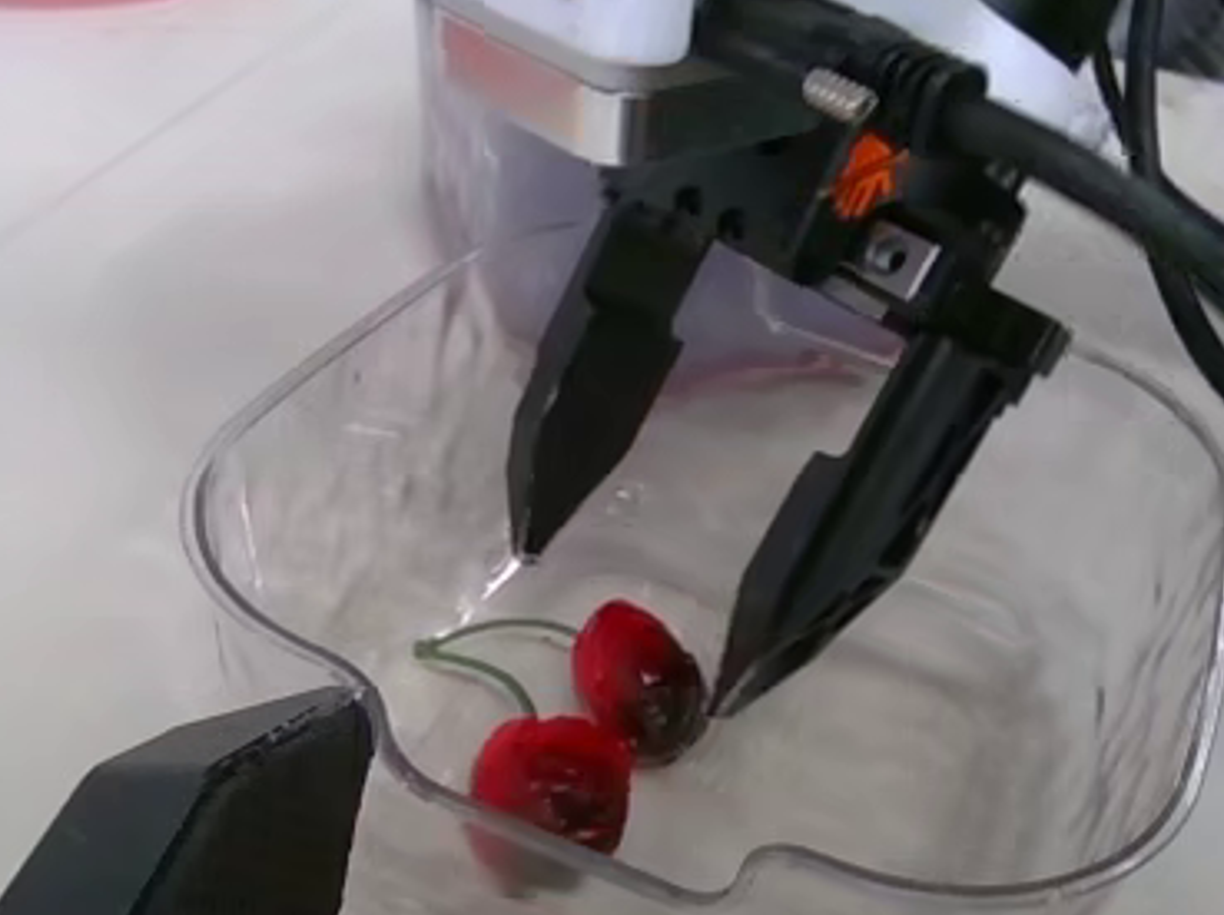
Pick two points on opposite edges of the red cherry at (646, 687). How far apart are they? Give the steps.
Actual span ≈ 3.2 cm
Endpoints: (584, 625), (697, 738)
Apparent span = sqrt((697 - 584)^2 + (738 - 625)^2) = 160 px
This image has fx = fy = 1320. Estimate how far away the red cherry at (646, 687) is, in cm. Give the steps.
Distance from the camera = focal length * actual span / apparent span = 1320 * 3.2 / 160 = 26.4 cm
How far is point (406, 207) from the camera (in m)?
0.429
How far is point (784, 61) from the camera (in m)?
0.147
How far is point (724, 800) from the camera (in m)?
0.261
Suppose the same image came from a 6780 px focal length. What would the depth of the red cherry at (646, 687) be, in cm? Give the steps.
Distance from the camera = focal length * actual span / apparent span = 6780 * 3.2 / 160 = 135.6 cm
